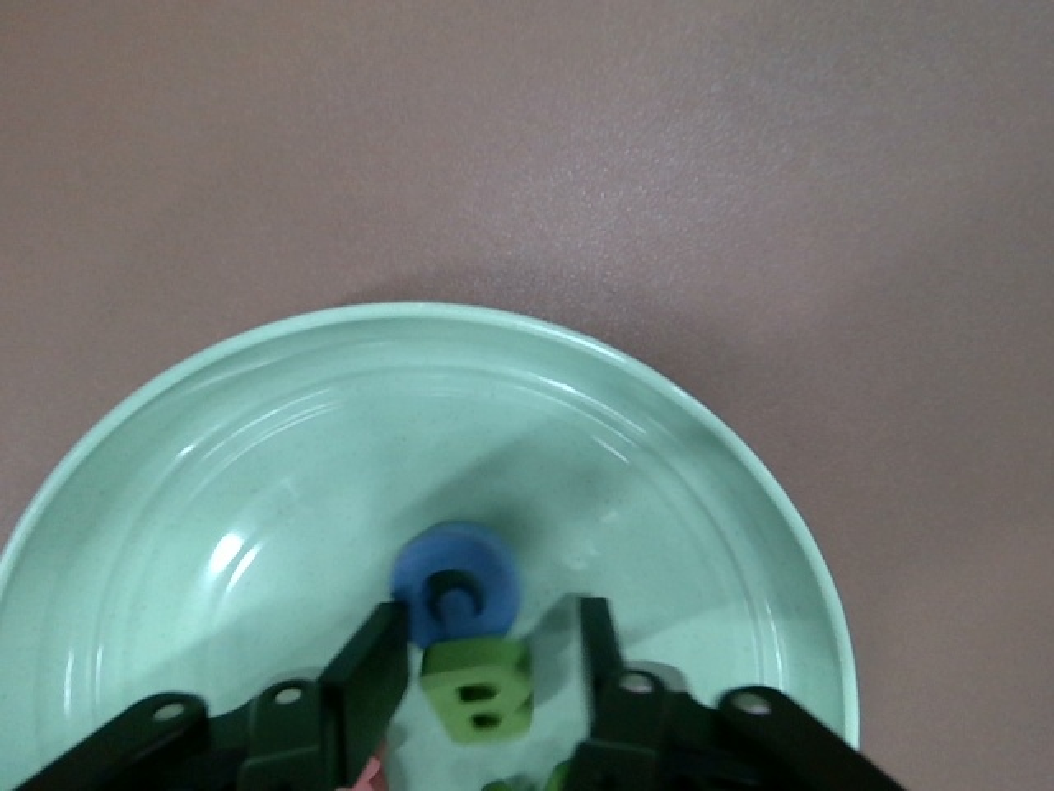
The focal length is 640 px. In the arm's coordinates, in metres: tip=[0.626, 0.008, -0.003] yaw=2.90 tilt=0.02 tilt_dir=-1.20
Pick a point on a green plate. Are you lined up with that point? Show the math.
Green plate: at (209, 542)
Going straight down, the gripper lands at: (488, 630)
Offset right in the image: about -0.069 m
Offset up in the image: about 0.024 m
Image right, in the arm's axes = (cos(yaw), sin(yaw)) = (cos(2.90), sin(2.90)) = (-0.971, 0.239)
Image up, in the arm's axes = (-sin(yaw), cos(yaw)) = (-0.239, -0.971)
Move = offset right * image right + offset up * image up = -0.069 * (-0.971, 0.239) + 0.024 * (-0.239, -0.971) = (0.061, -0.040) m
Goal = tip + move = (0.626, 0.008) + (0.061, -0.040) = (0.687, -0.032) m
Distance to move = sqrt(0.061^2 + (-0.040)^2) = 0.073 m
Lined up (within 0.02 m)? 0.073 >= 0.02, so no
